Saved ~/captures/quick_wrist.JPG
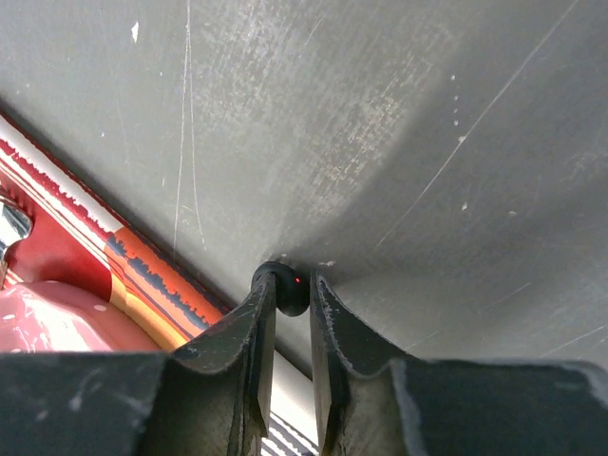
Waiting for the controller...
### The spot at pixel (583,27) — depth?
86 mm.

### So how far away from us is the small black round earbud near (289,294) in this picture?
Close to 147 mm.

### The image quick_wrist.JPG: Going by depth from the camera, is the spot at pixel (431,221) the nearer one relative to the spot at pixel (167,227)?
yes

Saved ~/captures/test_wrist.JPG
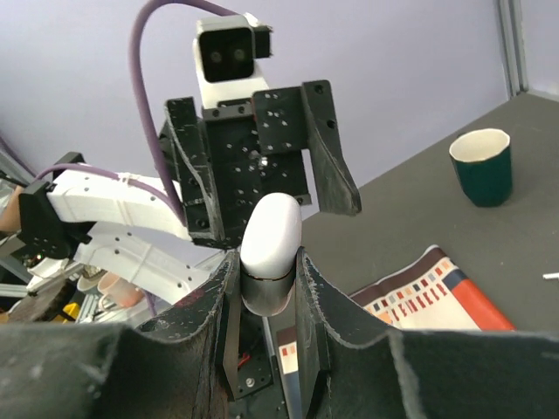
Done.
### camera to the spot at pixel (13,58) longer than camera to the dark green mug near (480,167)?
yes

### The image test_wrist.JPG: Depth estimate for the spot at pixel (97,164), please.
I'd say 715 mm.

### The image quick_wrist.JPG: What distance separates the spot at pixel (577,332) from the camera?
Maybe 116 mm.

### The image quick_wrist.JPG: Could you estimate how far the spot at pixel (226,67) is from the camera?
That's 128 mm.

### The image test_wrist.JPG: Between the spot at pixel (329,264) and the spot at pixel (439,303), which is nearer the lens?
The spot at pixel (439,303) is in front.

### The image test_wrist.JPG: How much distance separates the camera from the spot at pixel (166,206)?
Looks like 390 mm.

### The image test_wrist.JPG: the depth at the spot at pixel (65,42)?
It's 597 mm away.

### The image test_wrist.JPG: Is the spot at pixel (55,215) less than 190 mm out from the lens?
no

